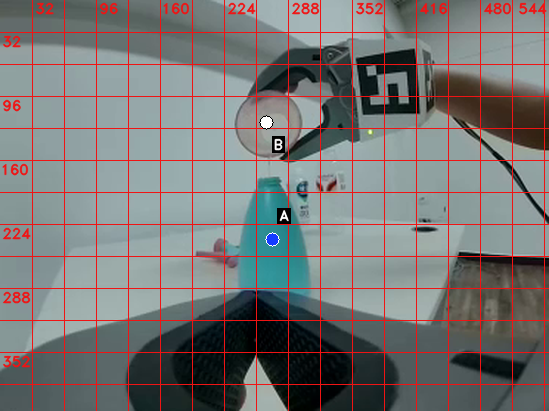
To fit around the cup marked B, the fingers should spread 0.080 metres.
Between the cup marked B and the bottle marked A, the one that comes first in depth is the bottle.
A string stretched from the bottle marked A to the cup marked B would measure 0.134 metres.
